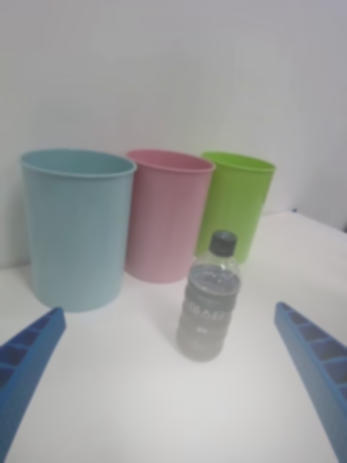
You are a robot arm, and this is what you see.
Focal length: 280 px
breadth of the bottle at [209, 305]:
7 centimetres
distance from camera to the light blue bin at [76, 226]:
38 centimetres
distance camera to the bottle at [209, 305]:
35 centimetres
